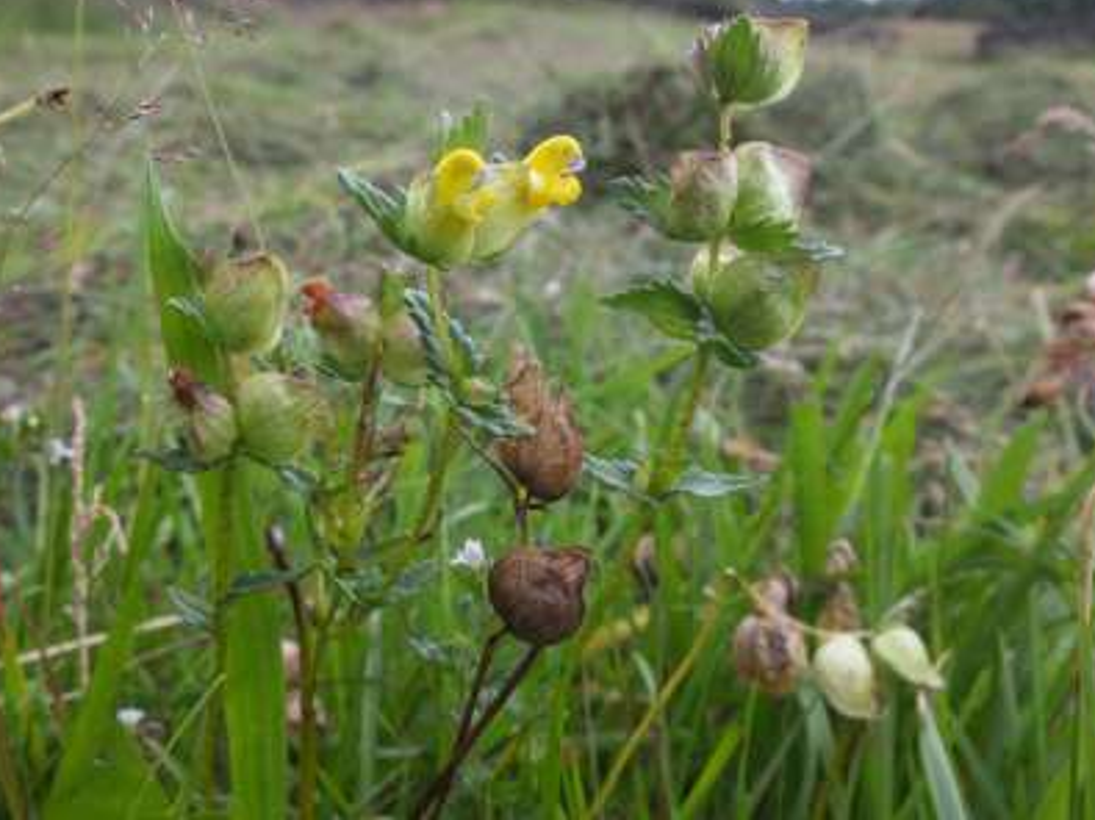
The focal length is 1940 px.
- farther from viewpoint the green seed pod at (755, 295) vs the seed pod cluster at (835, 644): The seed pod cluster.
- viewer distance to the papery seed capsule at (547, 436): 8.8 inches.
- farther target (pixel (500, 223), pixel (1027, 594)): Pixel (1027, 594).
- the yellow flower at (530, 192) camera distance: 8.6 inches.
- sensor-to-pixel (724, 223) distance: 9.2 inches.
- depth reading for pixel (1013, 610): 13.4 inches.
- 3D distance between the papery seed capsule at (547, 436) and the green seed pod at (755, 295): 1.2 inches.
- the yellow flower at (530, 192)–the seed pod cluster at (835, 644) distance: 3.7 inches.
